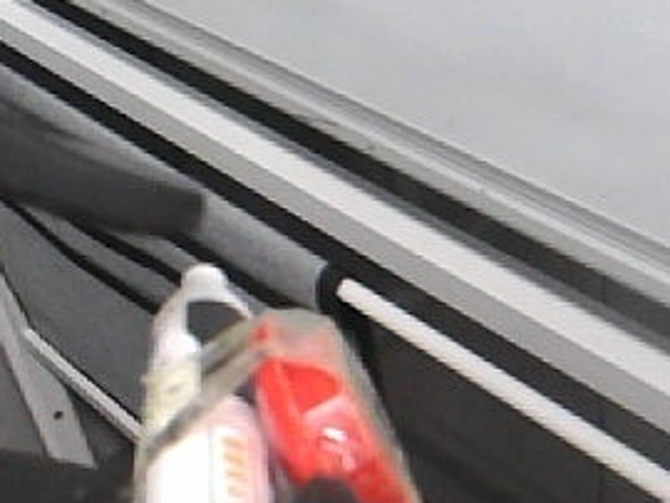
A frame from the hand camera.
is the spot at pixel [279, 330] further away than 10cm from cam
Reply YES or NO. YES
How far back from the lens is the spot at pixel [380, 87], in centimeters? 42.7
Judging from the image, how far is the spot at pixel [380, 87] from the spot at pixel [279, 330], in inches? 11.9
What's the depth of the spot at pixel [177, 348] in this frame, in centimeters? 13.6
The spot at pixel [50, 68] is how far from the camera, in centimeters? 62.7
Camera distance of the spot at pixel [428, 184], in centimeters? 43.0
